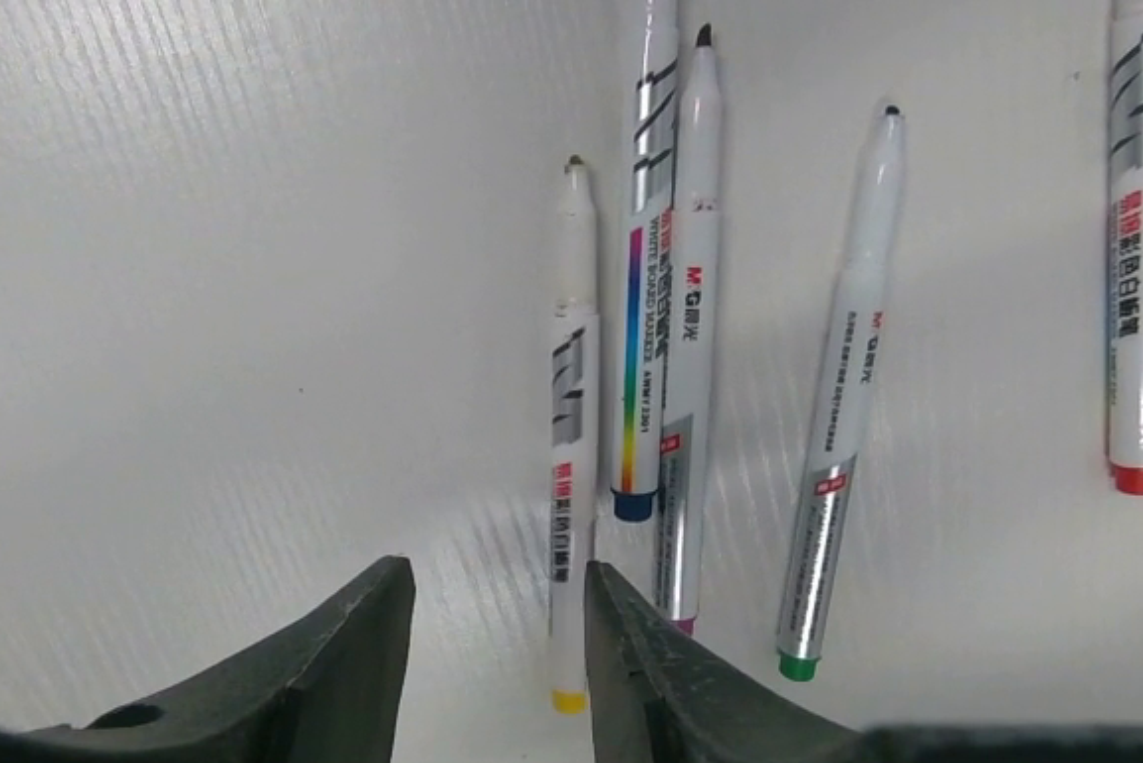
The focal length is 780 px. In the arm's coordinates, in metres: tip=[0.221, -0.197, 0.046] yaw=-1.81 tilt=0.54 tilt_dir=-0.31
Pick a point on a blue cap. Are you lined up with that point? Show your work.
Blue cap: pixel (632, 506)
Where the gripper would land: (529, 509)
Error right in the picture: about 0.024 m
Error up in the picture: about 0.003 m
Picture right, in the arm's axes = (cos(yaw), sin(yaw)) = (cos(-1.81), sin(-1.81)) = (-0.237, -0.972)
Picture up, in the arm's axes = (-sin(yaw), cos(yaw)) = (0.972, -0.237)
Move = error right * picture right + error up * picture up = 0.024 * (-0.237, -0.972) + 0.003 * (0.972, -0.237) = (-0.003, -0.024) m
New position = tip + move = (0.221, -0.197) + (-0.003, -0.024) = (0.218, -0.221) m
Distance to move = sqrt((-0.003)^2 + (-0.024)^2) = 0.024 m
Lined up (within 0.02 m)? 0.024 >= 0.02, so no
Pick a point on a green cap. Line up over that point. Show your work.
Green cap: pixel (799, 668)
Where the gripper would land: (529, 509)
Error right in the picture: about 0.067 m
Error up in the picture: about -0.041 m
Picture right, in the arm's axes = (cos(yaw), sin(yaw)) = (cos(-1.81), sin(-1.81)) = (-0.237, -0.972)
Picture up, in the arm's axes = (-sin(yaw), cos(yaw)) = (0.972, -0.237)
Move = error right * picture right + error up * picture up = 0.067 * (-0.237, -0.972) + (-0.041) * (0.972, -0.237) = (-0.056, -0.055) m
New position = tip + move = (0.221, -0.197) + (-0.056, -0.055) = (0.165, -0.252) m
Distance to move = sqrt((-0.056)^2 + (-0.055)^2) = 0.078 m
Lined up already (within 0.02 m)? 0.078 >= 0.02, so no
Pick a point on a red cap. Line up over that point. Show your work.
Red cap: pixel (1130, 480)
Where the gripper would land: (529, 509)
Error right in the picture: about 0.137 m
Error up in the picture: about 0.008 m
Picture right, in the arm's axes = (cos(yaw), sin(yaw)) = (cos(-1.81), sin(-1.81)) = (-0.237, -0.972)
Picture up, in the arm's axes = (-sin(yaw), cos(yaw)) = (0.972, -0.237)
Move = error right * picture right + error up * picture up = 0.137 * (-0.237, -0.972) + 0.008 * (0.972, -0.237) = (-0.025, -0.135) m
New position = tip + move = (0.221, -0.197) + (-0.025, -0.135) = (0.196, -0.332) m
Distance to move = sqrt((-0.025)^2 + (-0.135)^2) = 0.137 m
Lined up already (within 0.02 m)? 0.137 >= 0.02, so no
